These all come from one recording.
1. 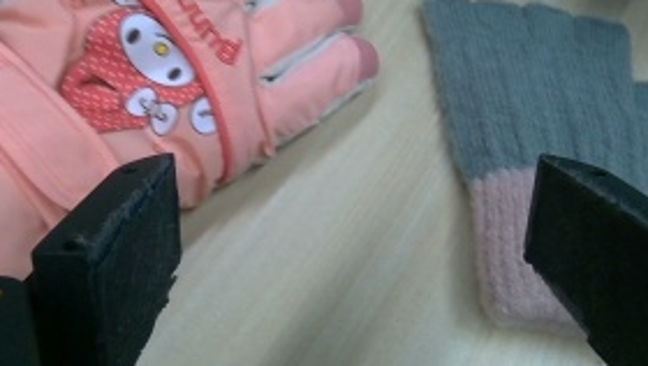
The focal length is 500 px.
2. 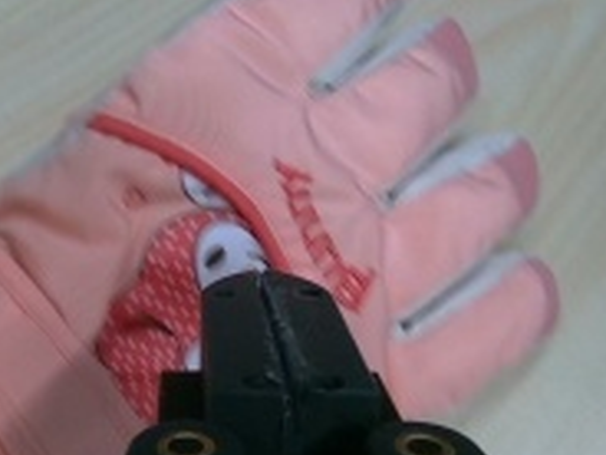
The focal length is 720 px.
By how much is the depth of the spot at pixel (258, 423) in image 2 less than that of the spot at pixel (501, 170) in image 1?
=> 111 millimeters.
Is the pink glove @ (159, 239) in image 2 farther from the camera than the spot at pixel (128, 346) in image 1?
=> Yes.
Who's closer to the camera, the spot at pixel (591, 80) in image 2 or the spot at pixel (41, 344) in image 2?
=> The spot at pixel (41, 344) in image 2.
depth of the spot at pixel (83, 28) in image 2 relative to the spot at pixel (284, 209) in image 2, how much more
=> 68 millimeters.
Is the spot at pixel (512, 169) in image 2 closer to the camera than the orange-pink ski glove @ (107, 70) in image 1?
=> No.
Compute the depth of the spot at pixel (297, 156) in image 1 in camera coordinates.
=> 189 millimeters.
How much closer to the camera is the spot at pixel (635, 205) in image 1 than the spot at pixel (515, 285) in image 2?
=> 96 millimeters.
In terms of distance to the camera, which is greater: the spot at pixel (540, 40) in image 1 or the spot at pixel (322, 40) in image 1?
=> The spot at pixel (540, 40) in image 1.
